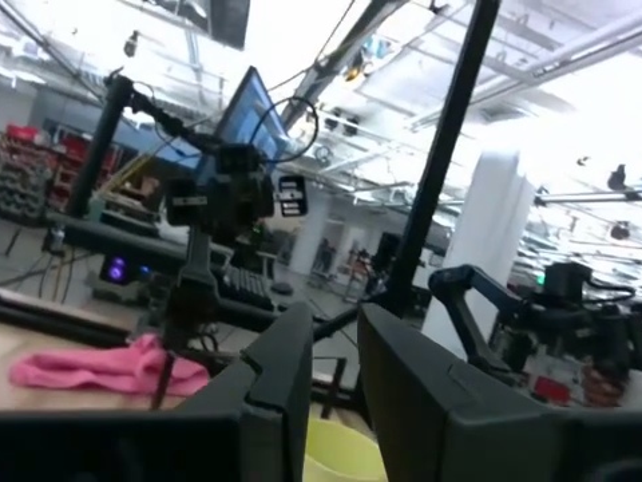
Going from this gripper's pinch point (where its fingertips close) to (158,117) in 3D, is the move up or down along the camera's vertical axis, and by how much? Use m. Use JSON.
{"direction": "up", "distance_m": 0.337}

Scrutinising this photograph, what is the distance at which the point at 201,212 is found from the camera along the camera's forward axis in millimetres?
557

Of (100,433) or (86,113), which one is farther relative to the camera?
(86,113)

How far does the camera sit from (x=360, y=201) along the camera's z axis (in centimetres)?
486.8

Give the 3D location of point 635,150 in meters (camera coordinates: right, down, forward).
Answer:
(3.057, -0.878, 4.364)

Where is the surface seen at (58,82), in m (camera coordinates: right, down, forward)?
(-2.577, -1.555, 4.088)

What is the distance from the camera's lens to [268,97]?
3.944 feet

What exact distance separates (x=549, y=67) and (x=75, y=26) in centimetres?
428.6

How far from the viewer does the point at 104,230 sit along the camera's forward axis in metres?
1.02

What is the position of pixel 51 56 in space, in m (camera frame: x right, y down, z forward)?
(-2.648, -1.808, 4.090)

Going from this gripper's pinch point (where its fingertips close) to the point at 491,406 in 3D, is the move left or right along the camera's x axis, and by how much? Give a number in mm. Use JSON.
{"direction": "right", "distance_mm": 19}

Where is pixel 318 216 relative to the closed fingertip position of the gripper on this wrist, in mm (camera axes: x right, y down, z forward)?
(-34, -294, 4725)

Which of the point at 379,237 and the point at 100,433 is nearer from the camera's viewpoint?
the point at 100,433

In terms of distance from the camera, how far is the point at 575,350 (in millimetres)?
677

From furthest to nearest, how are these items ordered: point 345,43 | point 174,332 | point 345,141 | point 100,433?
1. point 345,141
2. point 345,43
3. point 174,332
4. point 100,433

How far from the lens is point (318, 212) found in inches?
190.52

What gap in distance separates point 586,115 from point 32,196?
496.3cm

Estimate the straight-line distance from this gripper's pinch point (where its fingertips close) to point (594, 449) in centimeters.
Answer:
7.5

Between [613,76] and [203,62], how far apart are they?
12.095ft

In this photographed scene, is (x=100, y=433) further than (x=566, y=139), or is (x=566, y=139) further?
(x=566, y=139)

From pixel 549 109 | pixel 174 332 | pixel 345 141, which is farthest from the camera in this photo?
pixel 345 141

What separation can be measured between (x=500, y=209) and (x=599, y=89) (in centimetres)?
126.2

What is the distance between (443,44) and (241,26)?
1727 millimetres

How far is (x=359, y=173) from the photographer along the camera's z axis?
509.5 centimetres

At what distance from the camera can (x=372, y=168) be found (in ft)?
16.73

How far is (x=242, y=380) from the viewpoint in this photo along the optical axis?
0.07m

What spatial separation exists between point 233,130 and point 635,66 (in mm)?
3730
